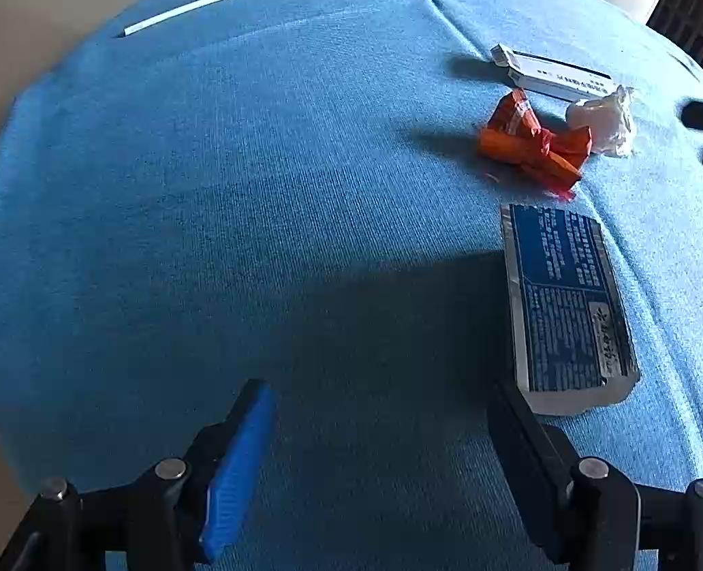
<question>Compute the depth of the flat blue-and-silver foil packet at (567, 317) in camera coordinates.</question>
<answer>14.8 centimetres</answer>
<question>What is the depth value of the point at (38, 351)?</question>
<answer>16.8 centimetres</answer>
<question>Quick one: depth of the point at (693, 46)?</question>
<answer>122.7 centimetres</answer>
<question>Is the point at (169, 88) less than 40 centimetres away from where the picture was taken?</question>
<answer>Yes</answer>
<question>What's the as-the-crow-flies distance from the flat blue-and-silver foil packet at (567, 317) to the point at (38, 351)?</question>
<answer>24.6 centimetres</answer>
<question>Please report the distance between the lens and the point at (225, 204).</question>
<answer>21.7 centimetres</answer>
